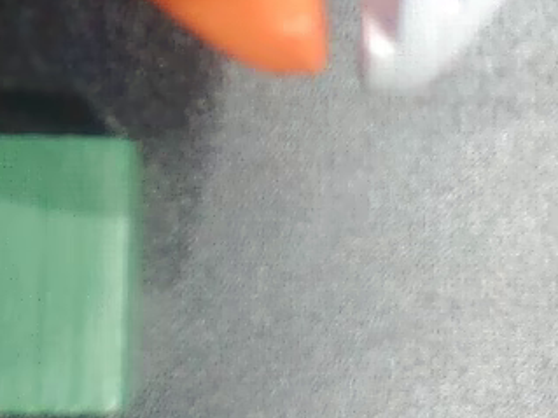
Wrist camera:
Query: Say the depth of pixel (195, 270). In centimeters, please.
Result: 15.8 cm
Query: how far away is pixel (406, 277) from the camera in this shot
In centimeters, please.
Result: 15.8 cm
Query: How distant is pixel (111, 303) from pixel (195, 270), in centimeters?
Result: 3.0 cm
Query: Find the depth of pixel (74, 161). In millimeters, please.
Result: 130 mm
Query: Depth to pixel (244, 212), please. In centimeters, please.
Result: 15.9 cm
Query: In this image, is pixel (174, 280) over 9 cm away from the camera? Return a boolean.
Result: true
